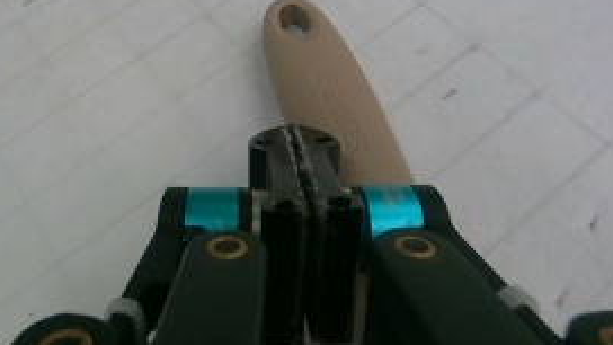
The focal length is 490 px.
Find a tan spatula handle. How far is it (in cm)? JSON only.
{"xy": [321, 84], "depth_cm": 10.3}
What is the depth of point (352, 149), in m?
0.096
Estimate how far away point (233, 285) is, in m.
0.061
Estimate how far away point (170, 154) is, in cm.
12.7
